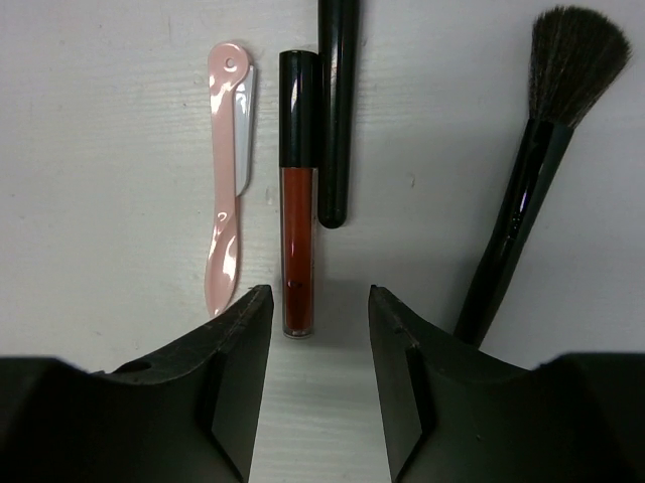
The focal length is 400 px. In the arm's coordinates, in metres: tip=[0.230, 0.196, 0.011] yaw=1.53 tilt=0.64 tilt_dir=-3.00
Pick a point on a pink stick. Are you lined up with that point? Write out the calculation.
Pink stick: at (227, 176)
Where the gripper would land if it went straight down: (323, 285)
Gap right in the image ≈ -0.037 m
Gap up in the image ≈ 0.044 m
Image right, in the arm's axes = (cos(yaw), sin(yaw)) = (cos(1.53), sin(1.53)) = (0.041, 0.999)
Image up, in the arm's axes = (-sin(yaw), cos(yaw)) = (-0.999, 0.041)
Move = gap right × image right + gap up × image up = -0.037 × (0.041, 0.999) + 0.044 × (-0.999, 0.041) = (-0.045, -0.035) m
Goal = tip + move = (0.230, 0.196) + (-0.045, -0.035) = (0.185, 0.161) m
Distance to move = √((-0.045)² + (-0.035)²) = 0.057 m
Lined up (within 0.02 m)? 0.057 ≥ 0.02, so no
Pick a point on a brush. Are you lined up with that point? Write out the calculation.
Brush: at (549, 151)
Where the gripper would land if it went straight down: (323, 285)
Gap right in the image ≈ 0.077 m
Gap up in the image ≈ 0.052 m
Image right, in the arm's axes = (cos(yaw), sin(yaw)) = (cos(1.53), sin(1.53)) = (0.041, 0.999)
Image up, in the arm's axes = (-sin(yaw), cos(yaw)) = (-0.999, 0.041)
Move = gap right × image right + gap up × image up = 0.077 × (0.041, 0.999) + 0.052 × (-0.999, 0.041) = (-0.049, 0.079) m
Goal = tip + move = (0.230, 0.196) + (-0.049, 0.079) = (0.181, 0.275) m
Distance to move = √((-0.049)² + 0.079²) = 0.093 m
Lined up (within 0.02 m)? 0.093 ≥ 0.02, so no
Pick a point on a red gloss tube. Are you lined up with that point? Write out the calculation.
Red gloss tube: at (299, 191)
Where the gripper would land if it went straight down: (323, 285)
Gap right in the image ≈ -0.007 m
Gap up in the image ≈ 0.039 m
Image right, in the arm's axes = (cos(yaw), sin(yaw)) = (cos(1.53), sin(1.53)) = (0.041, 0.999)
Image up, in the arm's axes = (-sin(yaw), cos(yaw)) = (-0.999, 0.041)
Move = gap right × image right + gap up × image up = -0.007 × (0.041, 0.999) + 0.039 × (-0.999, 0.041) = (-0.039, -0.005) m
Goal = tip + move = (0.230, 0.196) + (-0.039, -0.005) = (0.191, 0.191) m
Distance to move = √((-0.039)² + (-0.005)²) = 0.039 m
Lined up (within 0.02 m)? 0.039 ≥ 0.02, so no
